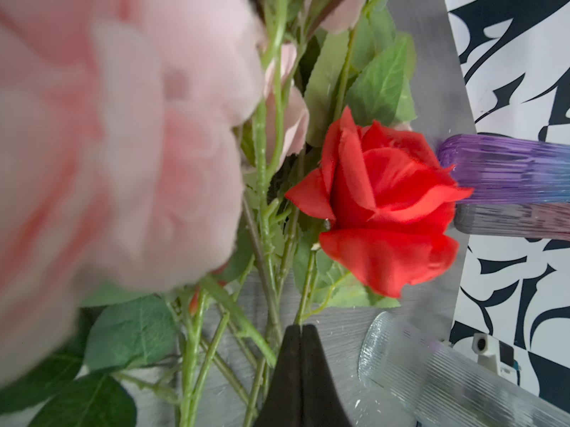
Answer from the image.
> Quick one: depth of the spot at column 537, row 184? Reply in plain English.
The camera sees the spot at column 537, row 184 at a depth of 292 millimetres.
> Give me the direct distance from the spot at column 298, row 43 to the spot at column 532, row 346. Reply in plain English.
In the real scene, the spot at column 298, row 43 and the spot at column 532, row 346 are separated by 881 millimetres, point to point.
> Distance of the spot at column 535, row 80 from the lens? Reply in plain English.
The distance between the camera and the spot at column 535, row 80 comes out to 423 millimetres.
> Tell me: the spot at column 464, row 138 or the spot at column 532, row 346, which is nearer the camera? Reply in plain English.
Of the spot at column 464, row 138 and the spot at column 532, row 346, the one in front from the camera's view is the spot at column 464, row 138.
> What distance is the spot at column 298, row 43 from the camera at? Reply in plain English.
Measured from the camera, the spot at column 298, row 43 is 91 millimetres away.
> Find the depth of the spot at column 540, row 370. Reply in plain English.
The distance between the lens and the spot at column 540, row 370 is 564 millimetres.
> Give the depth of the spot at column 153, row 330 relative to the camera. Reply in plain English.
The spot at column 153, row 330 sits 112 millimetres from the camera.
